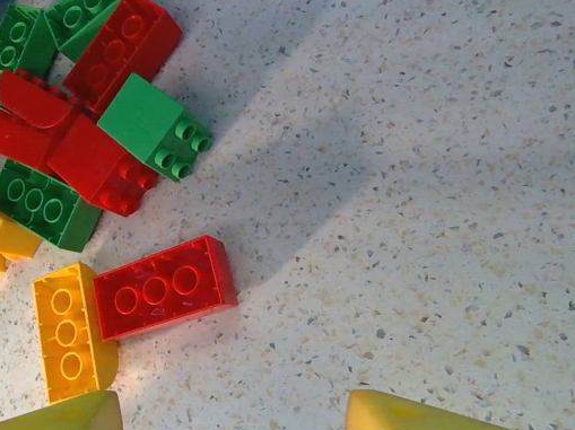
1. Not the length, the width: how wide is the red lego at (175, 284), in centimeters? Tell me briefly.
Probably around 3.2 centimetres.
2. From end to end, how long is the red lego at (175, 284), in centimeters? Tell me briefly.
around 6.6 centimetres
